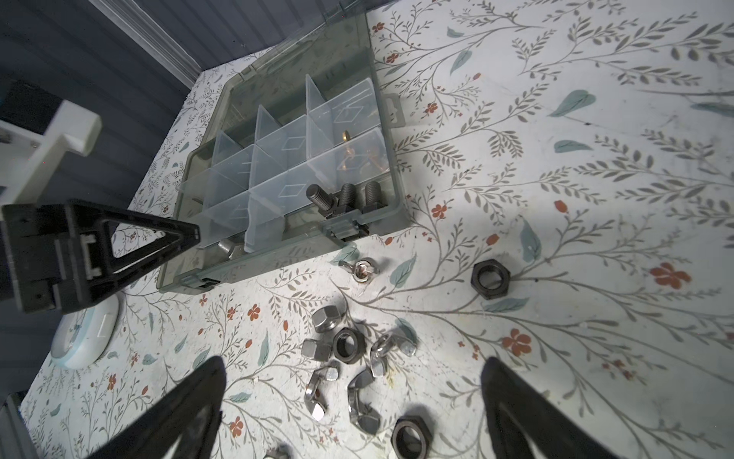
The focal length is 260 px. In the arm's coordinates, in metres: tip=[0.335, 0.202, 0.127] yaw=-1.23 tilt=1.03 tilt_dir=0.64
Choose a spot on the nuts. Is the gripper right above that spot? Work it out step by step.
Nuts: pixel (369, 423)
Where the gripper would land: (426, 373)
Gap right in the image ~ -0.044 m
Gap up in the image ~ -0.030 m
Image right, in the arm's axes = (cos(yaw), sin(yaw)) = (cos(-1.23), sin(-1.23)) = (0.334, -0.942)
Image up, in the arm's axes = (-sin(yaw), cos(yaw)) = (0.942, 0.334)
Move = gap right * image right + gap up * image up = -0.044 * (0.334, -0.942) + (-0.030) * (0.942, 0.334) = (-0.043, 0.031) m
Target = tip + move = (0.335, 0.202) + (-0.043, 0.031) = (0.292, 0.233) m
Distance to move = sqrt((-0.043)**2 + 0.031**2) = 0.053 m
Lined up (within 0.02 m)? 0.053 >= 0.02, so no
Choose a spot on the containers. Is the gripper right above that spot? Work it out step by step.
Containers: pixel (285, 256)
Where the gripper would land: (426, 373)
Gap right in the image ~ -0.120 m
Gap up in the image ~ 0.095 m
Image right, in the arm's axes = (cos(yaw), sin(yaw)) = (cos(-1.23), sin(-1.23)) = (0.334, -0.942)
Image up, in the arm's axes = (-sin(yaw), cos(yaw)) = (0.942, 0.334)
Move = gap right * image right + gap up * image up = -0.120 * (0.334, -0.942) + 0.095 * (0.942, 0.334) = (0.049, 0.145) m
Target = tip + move = (0.335, 0.202) + (0.049, 0.145) = (0.384, 0.347) m
Distance to move = sqrt(0.049**2 + 0.145**2) = 0.153 m
Lined up (within 0.02 m)? 0.153 >= 0.02, so no
